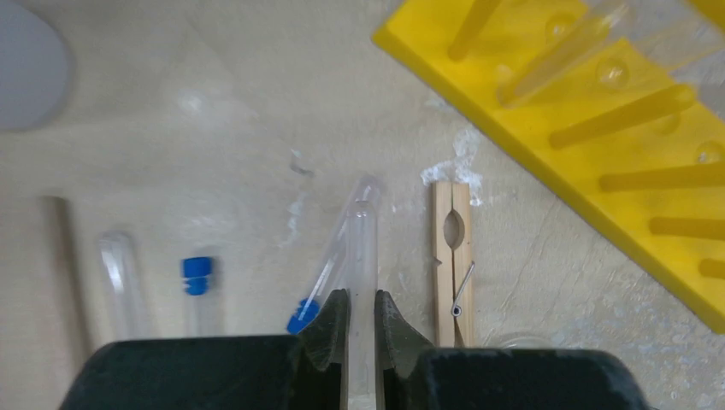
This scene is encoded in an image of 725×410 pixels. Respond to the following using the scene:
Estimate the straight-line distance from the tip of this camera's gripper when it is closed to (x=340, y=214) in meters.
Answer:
0.053

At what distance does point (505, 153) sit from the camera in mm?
189

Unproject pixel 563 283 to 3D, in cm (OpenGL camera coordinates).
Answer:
(10.0, -3.8, -18.9)

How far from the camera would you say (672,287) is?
0.186 metres

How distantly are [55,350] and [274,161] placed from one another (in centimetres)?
14.1

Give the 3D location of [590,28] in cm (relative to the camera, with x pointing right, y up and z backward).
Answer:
(6.6, 5.4, -11.0)

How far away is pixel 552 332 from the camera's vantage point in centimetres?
18.9

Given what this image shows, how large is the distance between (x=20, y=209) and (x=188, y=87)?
0.336ft

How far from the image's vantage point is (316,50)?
7.34 inches

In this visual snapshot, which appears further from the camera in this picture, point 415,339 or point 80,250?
point 80,250

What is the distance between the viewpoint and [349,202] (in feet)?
0.610

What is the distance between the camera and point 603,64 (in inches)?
6.93

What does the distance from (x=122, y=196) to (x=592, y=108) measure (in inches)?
9.21

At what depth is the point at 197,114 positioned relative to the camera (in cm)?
18.4

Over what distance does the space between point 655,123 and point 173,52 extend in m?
0.240

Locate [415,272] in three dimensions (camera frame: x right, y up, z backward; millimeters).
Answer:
(23, -32, -187)

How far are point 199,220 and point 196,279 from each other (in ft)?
0.096

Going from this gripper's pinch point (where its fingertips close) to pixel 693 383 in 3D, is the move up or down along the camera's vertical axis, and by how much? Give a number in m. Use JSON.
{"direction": "down", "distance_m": 0.054}

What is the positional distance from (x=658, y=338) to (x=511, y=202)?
0.106m

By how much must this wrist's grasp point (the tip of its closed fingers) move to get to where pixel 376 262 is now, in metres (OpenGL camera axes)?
(0.006, 0.009, -0.040)

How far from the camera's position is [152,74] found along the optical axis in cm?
18.4

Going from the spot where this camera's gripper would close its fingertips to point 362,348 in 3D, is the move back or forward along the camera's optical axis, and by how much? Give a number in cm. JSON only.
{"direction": "forward", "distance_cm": 4.0}

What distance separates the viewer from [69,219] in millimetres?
182

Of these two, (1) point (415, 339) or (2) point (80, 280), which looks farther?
(2) point (80, 280)
